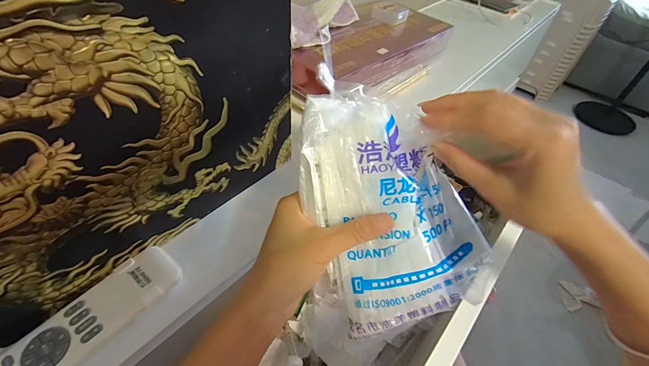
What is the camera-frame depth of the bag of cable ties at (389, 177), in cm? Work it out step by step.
Opposite edges: (323, 62), (417, 320)
Physical size across the line of sight ≈ 21.5 cm
Size in pixels = √((417 − 323)² + (320 − 62)²) = 275 px
Focal length ≈ 310 px
Depth = focal length × physical size ÷ size in pixels = 310 × 21.5 ÷ 275 = 24.2 cm
